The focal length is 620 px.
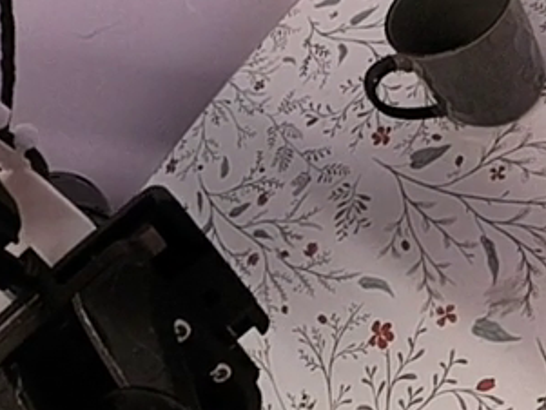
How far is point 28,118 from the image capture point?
0.639 meters

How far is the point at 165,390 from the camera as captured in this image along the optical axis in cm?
13.2

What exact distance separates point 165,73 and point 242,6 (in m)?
0.118

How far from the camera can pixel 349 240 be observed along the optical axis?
448 mm

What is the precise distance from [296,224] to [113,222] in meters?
0.317

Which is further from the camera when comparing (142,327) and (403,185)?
(403,185)

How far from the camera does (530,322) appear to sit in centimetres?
33.2

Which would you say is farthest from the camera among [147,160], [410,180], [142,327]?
[147,160]

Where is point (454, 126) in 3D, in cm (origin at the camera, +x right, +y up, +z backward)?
(13.1, 5.9, -43.7)

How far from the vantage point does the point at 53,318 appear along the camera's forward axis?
0.157m

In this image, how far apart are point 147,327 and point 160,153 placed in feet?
2.011

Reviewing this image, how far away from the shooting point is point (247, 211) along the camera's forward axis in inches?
20.93

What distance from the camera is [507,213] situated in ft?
1.237

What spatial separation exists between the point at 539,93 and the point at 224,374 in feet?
1.090

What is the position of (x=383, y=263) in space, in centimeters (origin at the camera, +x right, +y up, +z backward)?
(7.6, -4.0, -41.7)

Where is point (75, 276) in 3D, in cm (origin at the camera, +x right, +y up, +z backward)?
(-5.4, -1.8, -16.2)

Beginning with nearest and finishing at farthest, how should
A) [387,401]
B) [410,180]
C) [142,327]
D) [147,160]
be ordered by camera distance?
[142,327]
[387,401]
[410,180]
[147,160]

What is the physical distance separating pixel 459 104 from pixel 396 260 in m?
0.115

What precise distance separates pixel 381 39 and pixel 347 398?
317 mm

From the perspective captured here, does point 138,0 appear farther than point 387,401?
Yes

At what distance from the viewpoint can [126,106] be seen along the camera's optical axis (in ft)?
2.272

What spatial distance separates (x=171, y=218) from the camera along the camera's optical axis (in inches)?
7.07

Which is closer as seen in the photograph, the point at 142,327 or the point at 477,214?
the point at 142,327
